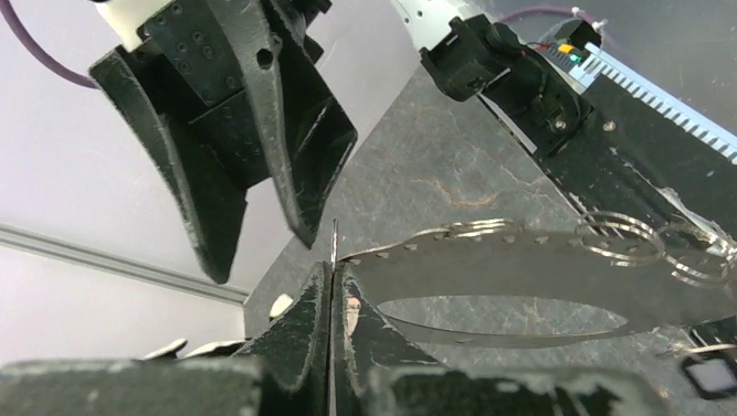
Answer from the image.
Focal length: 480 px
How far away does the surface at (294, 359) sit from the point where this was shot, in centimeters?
7.7 cm.

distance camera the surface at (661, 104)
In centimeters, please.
46.6 cm.

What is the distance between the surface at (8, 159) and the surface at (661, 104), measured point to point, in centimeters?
97.4 cm.

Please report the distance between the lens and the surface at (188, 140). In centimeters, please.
23.0 cm.

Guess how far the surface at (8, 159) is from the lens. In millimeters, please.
803 mm.

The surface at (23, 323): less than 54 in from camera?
Yes.

